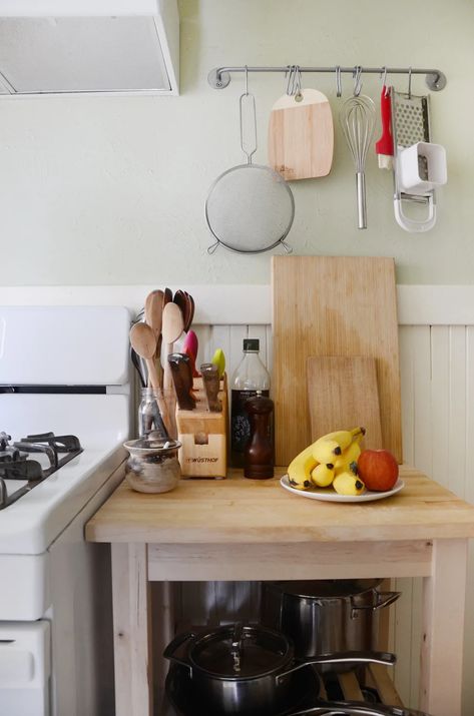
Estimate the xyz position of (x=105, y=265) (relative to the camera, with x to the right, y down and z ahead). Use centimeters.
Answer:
(-33, -23, 148)

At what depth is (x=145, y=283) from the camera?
148 centimetres

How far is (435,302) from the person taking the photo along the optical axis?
4.86 ft

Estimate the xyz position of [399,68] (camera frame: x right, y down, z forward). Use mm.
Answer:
(414, -738, 1481)

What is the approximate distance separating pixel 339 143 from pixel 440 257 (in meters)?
0.39

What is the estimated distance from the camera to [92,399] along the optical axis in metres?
1.39

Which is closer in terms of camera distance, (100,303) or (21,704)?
(21,704)

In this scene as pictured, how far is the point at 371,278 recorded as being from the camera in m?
1.45

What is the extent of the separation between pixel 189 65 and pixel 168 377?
80cm

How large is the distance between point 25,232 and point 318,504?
0.99m

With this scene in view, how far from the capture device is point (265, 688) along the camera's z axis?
996mm

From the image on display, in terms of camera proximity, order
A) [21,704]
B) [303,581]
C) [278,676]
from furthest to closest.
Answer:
1. [303,581]
2. [278,676]
3. [21,704]

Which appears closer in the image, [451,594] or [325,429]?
[451,594]

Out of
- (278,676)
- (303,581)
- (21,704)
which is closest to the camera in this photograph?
(21,704)

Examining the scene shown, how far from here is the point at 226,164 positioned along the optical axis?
1475 millimetres

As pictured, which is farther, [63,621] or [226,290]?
[226,290]

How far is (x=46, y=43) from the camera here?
4.06ft

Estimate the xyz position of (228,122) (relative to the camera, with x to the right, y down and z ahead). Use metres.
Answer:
(-0.02, -0.60, 1.47)

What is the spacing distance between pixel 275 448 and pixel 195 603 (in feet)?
1.52

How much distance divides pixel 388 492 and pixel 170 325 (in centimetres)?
58

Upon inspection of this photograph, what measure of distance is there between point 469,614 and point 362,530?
0.76 metres

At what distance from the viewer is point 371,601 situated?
122cm

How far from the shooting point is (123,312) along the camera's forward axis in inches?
55.8
